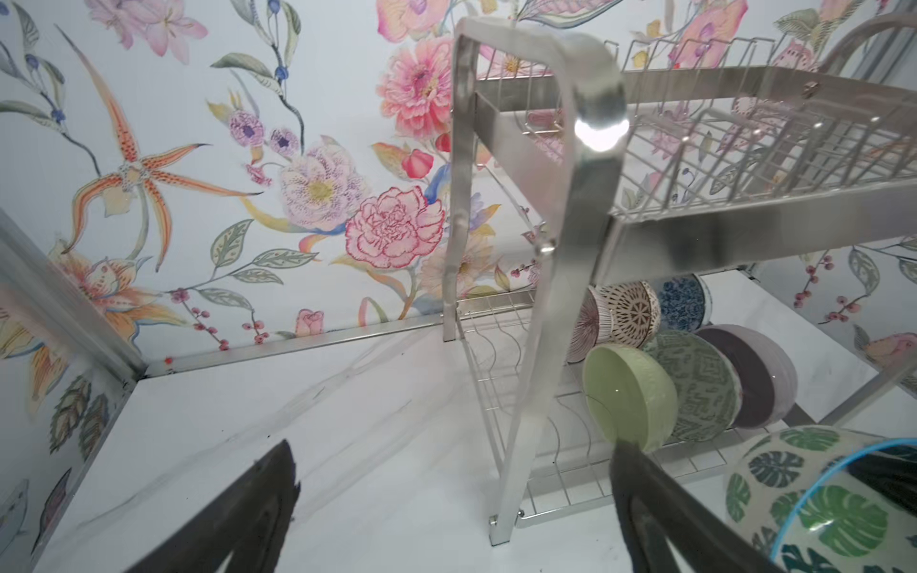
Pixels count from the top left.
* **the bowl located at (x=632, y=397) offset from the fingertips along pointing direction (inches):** 7.3
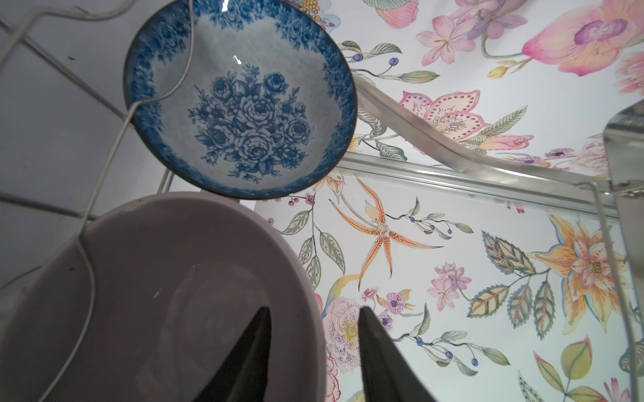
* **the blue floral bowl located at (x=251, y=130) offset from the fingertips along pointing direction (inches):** 4.0
